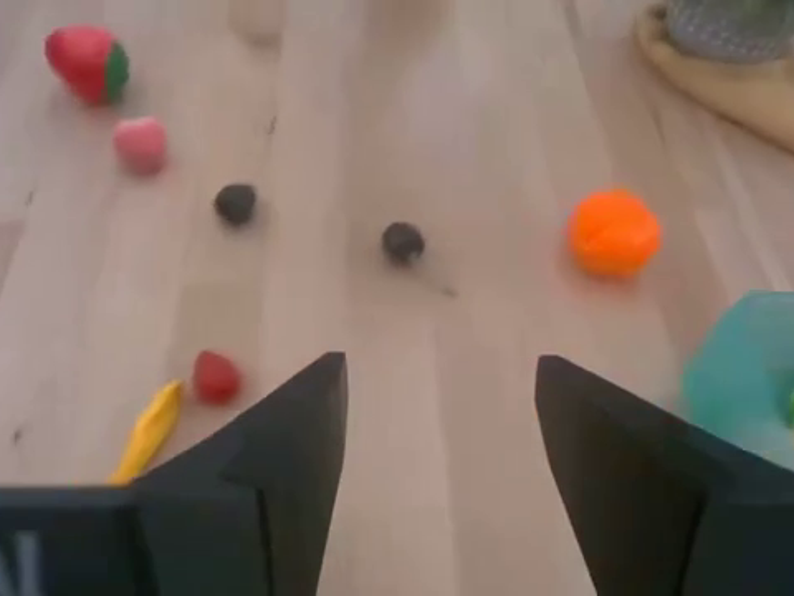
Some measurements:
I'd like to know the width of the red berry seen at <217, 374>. 23 millimeters
